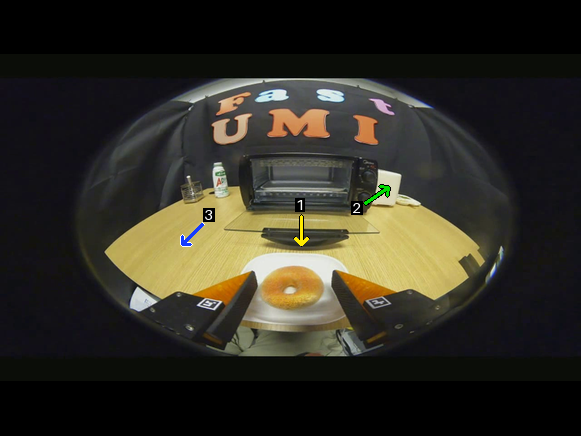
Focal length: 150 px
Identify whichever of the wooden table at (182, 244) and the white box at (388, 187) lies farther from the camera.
The white box.

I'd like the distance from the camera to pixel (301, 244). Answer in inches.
10.2 in.

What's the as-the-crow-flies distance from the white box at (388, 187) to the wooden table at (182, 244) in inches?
25.1 in.

